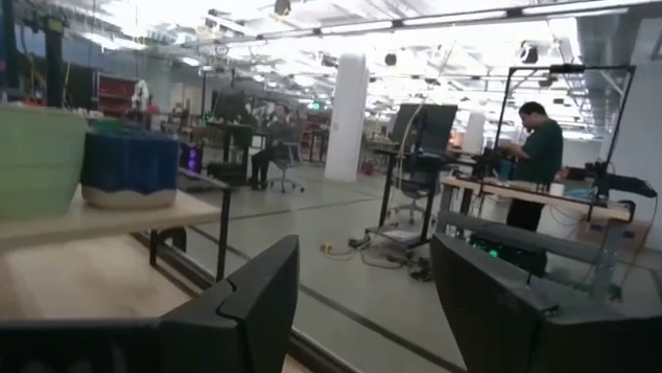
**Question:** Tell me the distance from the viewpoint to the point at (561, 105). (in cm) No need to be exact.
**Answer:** 366 centimeters

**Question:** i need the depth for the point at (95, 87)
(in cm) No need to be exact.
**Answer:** 476 centimeters

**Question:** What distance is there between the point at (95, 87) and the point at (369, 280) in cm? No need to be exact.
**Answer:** 470 centimeters

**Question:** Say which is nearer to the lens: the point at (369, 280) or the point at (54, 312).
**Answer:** the point at (54, 312)

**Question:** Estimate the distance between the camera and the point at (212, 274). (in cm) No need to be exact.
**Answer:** 54 centimeters

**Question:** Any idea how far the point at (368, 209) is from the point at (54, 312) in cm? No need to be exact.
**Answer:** 444 centimeters

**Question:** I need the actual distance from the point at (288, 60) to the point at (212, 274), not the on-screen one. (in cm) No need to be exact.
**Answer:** 514 centimeters

